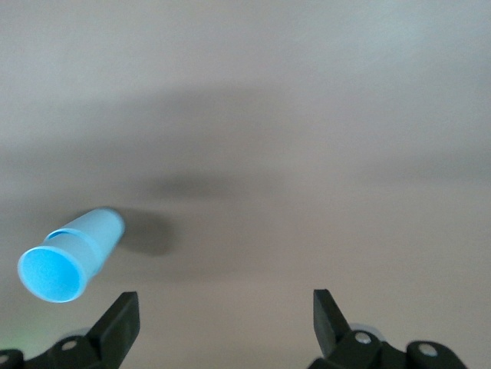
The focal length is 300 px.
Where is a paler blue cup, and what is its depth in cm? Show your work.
Position in the image: (57, 269)
Endpoints: (30, 291), (122, 220)
Span in pixels = sqrt((122 - 30)^2 + (291 - 220)^2) = 116 px
Actual span: about 14.2 cm
Depth = focal length * actual span / span in pixels = 300 * 14.2 / 116 = 36.7 cm
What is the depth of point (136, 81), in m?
0.365
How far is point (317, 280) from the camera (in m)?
0.449
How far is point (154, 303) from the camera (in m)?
0.502
